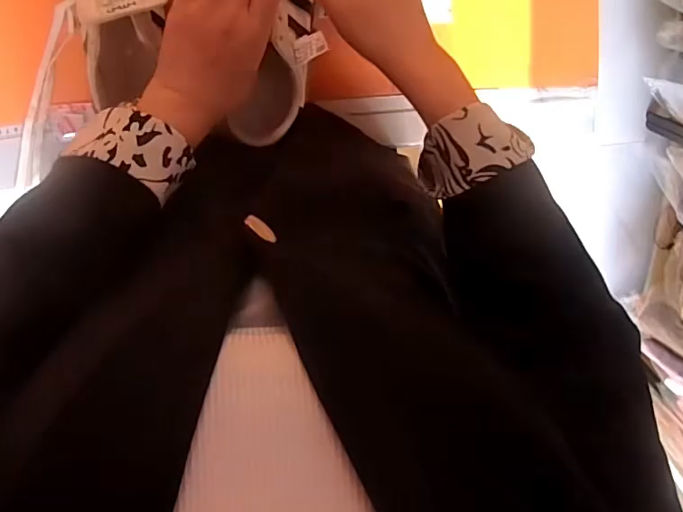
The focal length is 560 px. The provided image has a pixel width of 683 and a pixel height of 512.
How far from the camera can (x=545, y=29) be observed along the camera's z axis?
1.798 ft

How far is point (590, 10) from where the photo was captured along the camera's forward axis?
537 mm

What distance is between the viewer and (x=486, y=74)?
1.828 feet

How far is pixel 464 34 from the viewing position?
0.528m

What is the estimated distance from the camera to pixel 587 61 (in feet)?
1.845

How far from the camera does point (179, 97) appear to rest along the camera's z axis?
14.49 inches
